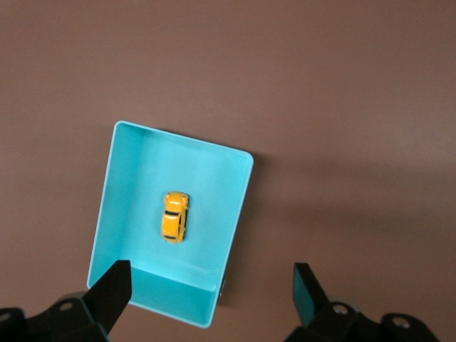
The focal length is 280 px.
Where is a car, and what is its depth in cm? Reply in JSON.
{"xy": [174, 217], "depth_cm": 53.8}
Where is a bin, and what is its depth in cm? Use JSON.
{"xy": [128, 154], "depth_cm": 52.6}
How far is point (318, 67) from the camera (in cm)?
50.6
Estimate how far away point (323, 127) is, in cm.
51.7
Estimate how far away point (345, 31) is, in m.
0.49
